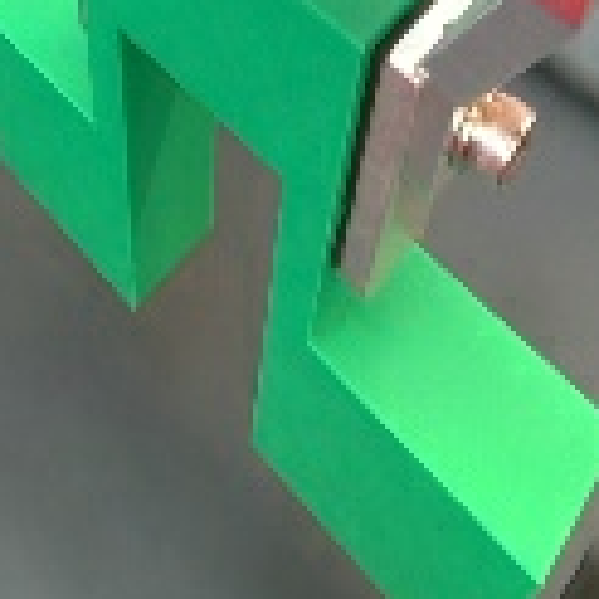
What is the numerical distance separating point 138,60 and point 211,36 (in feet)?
0.121

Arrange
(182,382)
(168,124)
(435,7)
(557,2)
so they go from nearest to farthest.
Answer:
(557,2) → (435,7) → (168,124) → (182,382)

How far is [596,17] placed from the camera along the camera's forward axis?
11.77 inches

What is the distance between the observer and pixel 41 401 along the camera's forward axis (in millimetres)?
222

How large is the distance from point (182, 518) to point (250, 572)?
2.2cm

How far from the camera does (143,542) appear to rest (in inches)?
8.17

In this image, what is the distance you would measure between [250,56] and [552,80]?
215 mm

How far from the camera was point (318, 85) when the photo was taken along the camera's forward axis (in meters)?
0.121

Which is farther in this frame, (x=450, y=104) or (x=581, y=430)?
(x=581, y=430)

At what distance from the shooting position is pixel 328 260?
14.3 cm

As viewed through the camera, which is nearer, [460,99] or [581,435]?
[460,99]

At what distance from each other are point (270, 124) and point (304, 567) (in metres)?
0.110

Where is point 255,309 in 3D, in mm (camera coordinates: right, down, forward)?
(-15, 2, 247)

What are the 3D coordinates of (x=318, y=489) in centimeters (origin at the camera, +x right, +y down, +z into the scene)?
(0.4, 3.4, 18.6)

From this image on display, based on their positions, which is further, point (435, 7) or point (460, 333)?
point (460, 333)

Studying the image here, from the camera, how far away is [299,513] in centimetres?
21.8

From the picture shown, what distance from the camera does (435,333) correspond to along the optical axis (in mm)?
166

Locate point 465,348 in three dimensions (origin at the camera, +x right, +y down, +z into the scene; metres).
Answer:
(0.034, 0.007, 0.165)

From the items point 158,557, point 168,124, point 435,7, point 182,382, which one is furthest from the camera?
point 182,382

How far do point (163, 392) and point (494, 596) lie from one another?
0.110 metres

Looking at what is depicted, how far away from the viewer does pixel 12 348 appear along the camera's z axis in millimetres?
229

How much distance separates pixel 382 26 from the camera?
11.4 cm

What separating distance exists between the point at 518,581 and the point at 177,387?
11.5cm
